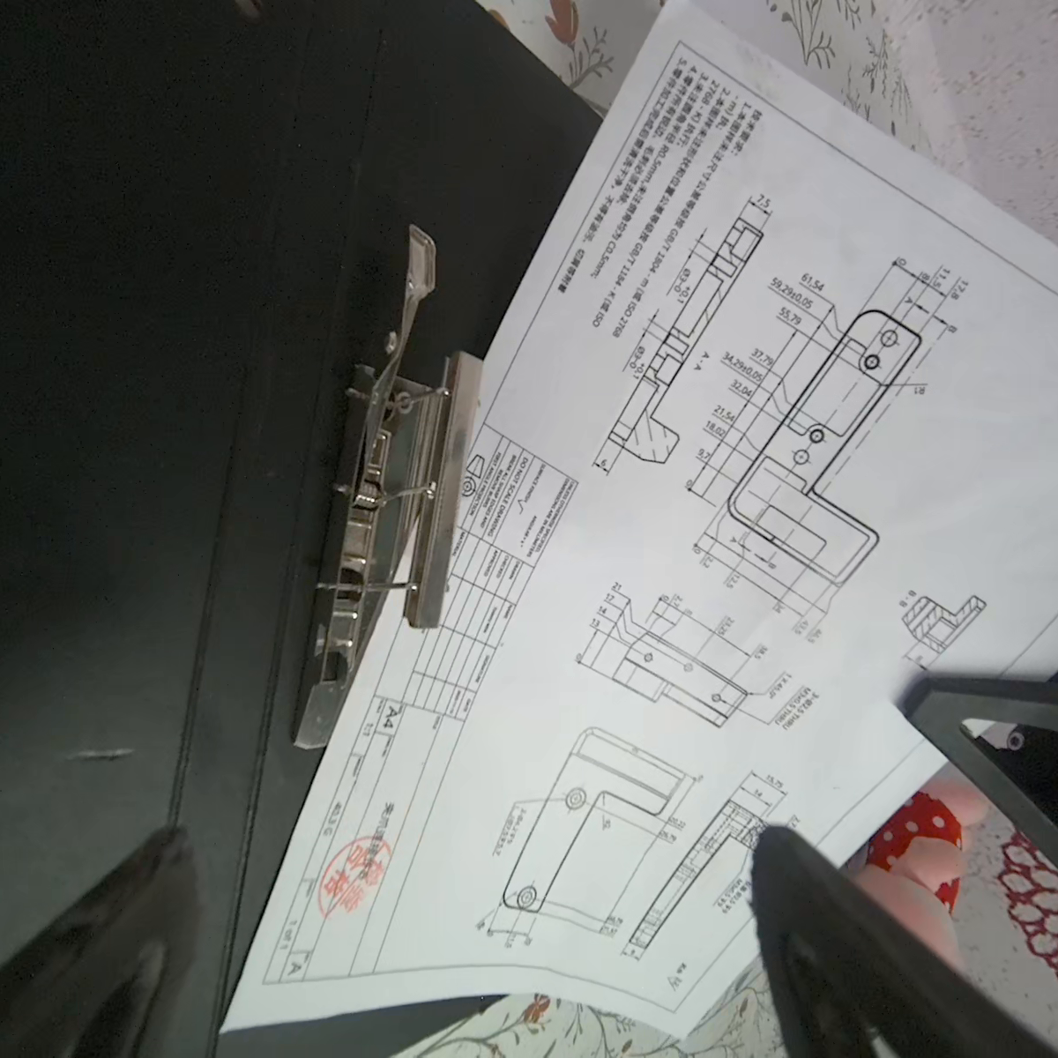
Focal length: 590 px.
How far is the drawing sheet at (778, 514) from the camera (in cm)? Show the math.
Physical size ≈ 29.3 cm
Edges: (464, 995), (985, 199)
Size in pixels = √((985 − 464)² + (995 − 199)²) = 951 px
Depth = focal length × physical size / size in pixels = 590 × 29.3 / 951 = 18.2 cm
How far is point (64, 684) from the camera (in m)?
0.126
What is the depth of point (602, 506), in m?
0.195
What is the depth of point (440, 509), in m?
0.156
